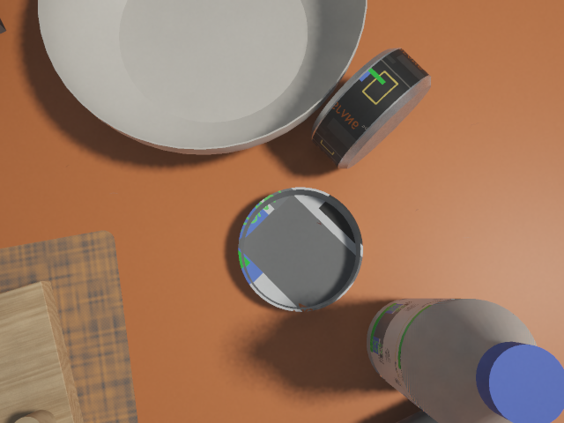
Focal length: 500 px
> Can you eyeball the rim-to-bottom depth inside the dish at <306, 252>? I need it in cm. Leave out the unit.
1.6
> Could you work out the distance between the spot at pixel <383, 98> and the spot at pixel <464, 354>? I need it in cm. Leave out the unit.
15.6
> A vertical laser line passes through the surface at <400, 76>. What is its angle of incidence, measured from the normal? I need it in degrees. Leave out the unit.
18
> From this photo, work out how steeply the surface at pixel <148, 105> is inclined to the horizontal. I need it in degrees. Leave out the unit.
29
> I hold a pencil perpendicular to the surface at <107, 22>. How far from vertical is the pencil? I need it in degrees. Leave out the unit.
31
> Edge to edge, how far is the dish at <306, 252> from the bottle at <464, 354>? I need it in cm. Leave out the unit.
2.8
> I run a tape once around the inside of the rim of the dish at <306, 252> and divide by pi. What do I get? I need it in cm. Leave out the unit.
8.4
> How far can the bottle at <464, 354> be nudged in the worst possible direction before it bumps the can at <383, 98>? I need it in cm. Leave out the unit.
9.7
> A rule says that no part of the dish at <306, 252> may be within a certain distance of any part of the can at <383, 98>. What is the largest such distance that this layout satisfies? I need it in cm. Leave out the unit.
2.0
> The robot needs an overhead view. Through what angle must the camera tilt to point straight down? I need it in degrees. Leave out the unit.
10
